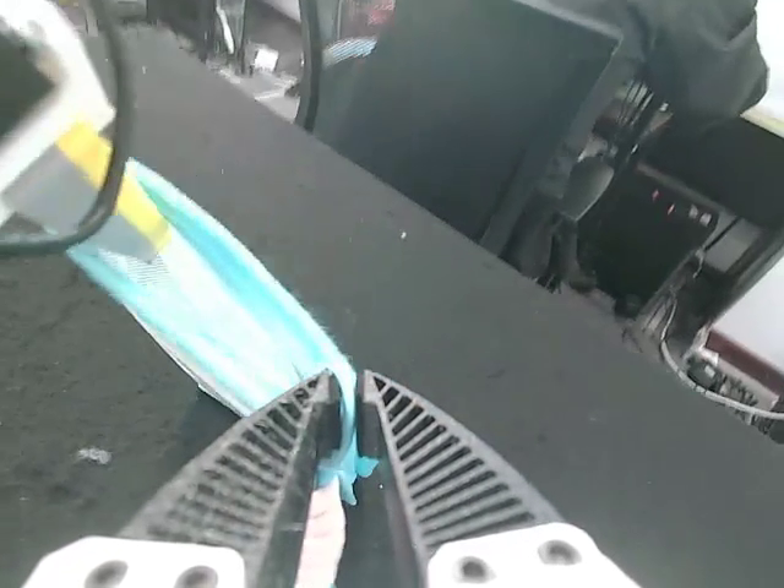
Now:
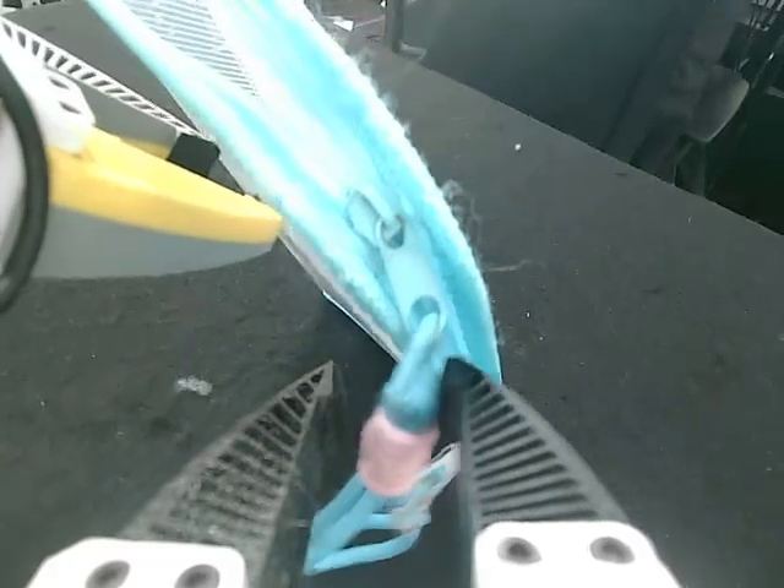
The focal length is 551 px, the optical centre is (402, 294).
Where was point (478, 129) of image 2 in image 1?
[371, 215]
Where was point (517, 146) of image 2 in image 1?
[403, 234]
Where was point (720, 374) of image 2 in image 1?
[539, 447]
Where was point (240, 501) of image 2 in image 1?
on the gripper
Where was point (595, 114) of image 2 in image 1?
[482, 193]
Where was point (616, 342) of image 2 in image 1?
[462, 418]
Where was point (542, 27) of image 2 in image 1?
[440, 114]
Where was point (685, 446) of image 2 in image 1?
hidden
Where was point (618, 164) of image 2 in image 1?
[484, 256]
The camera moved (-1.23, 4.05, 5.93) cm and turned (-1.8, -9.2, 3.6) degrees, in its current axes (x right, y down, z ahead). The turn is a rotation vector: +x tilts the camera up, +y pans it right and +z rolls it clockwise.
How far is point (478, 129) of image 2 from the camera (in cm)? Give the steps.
Same point in image 1: (371, 215)
Lens distortion: small
Without the rotation = (371, 215) rotated by (1.8, 9.2, -3.6) degrees = (454, 196)
Disparity in y = 196 − 129 = 67 px
Pixels from centre = 196 − 294 = -98 px
Depth = (focal length × move down − pixels from centre × move ahead) ÷ disparity = (551 × 4.05 − (-98) × 5.93) ÷ 67 = (2231.55 − (-581.14)) ÷ 67 = 2812.69 ÷ 67 = 42.0 cm
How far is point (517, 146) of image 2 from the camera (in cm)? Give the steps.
Same point in image 1: (403, 234)
Lens distortion: small
Without the rotation = (403, 234) rotated by (1.8, 9.2, -3.6) degrees = (488, 213)
Disparity in y = 213 − 146 = 67 px
Pixels from centre = 213 − 294 = -81 px
Depth = (focal length × move down − pixels from centre × move ahead) ÷ disparity = (551 × 4.05 − (-81) × 5.93) ÷ 67 = (2231.55 − (-480.33)) ÷ 67 = 2711.88 ÷ 67 = 40.5 cm
